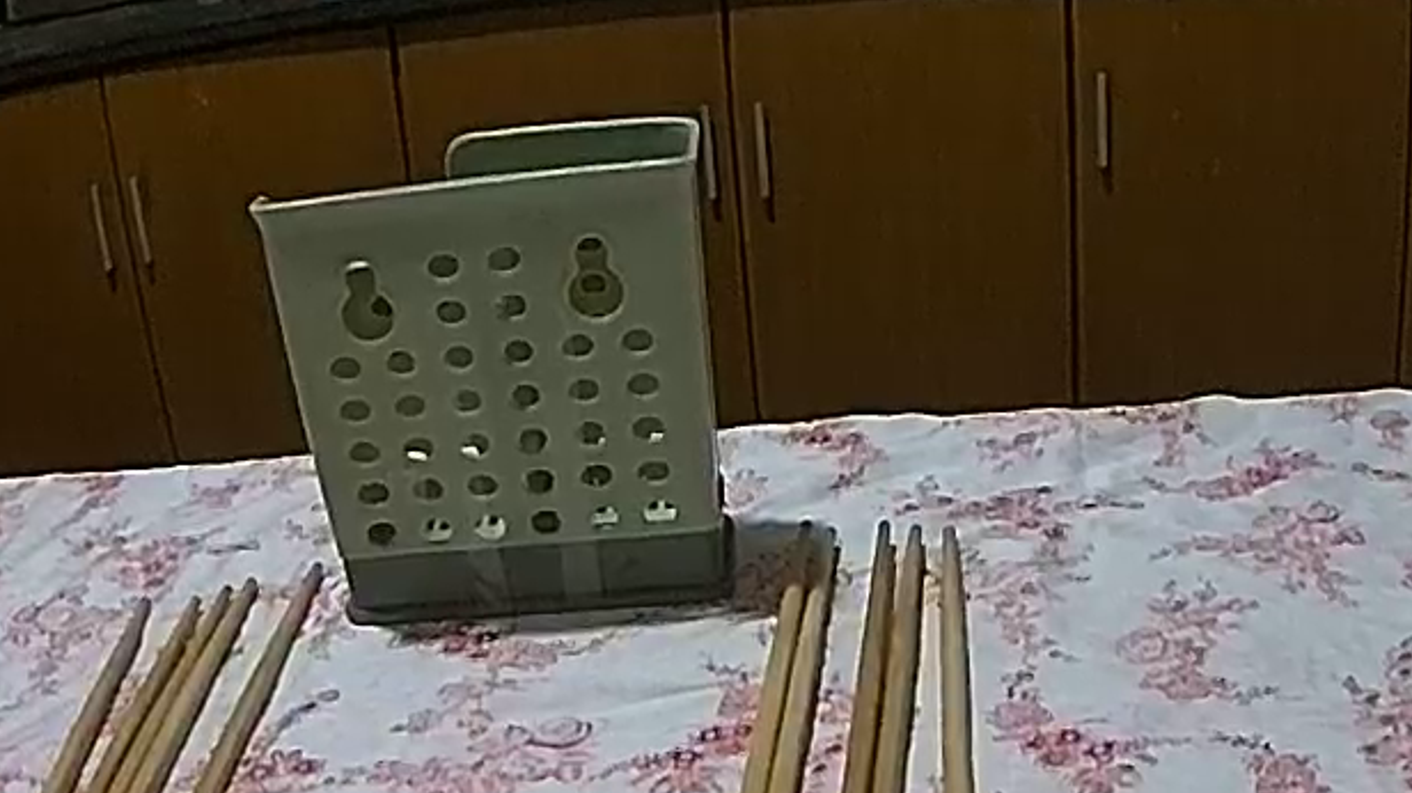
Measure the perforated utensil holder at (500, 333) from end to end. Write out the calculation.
True size ≈ 15.4 cm
Endpoints: (472, 135), (511, 612)
Size in pixels = sqrt((511 - 472)^2 + (612 - 135)^2) = 479 px
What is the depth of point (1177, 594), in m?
0.432
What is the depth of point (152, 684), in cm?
40.3
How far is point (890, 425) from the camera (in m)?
0.564
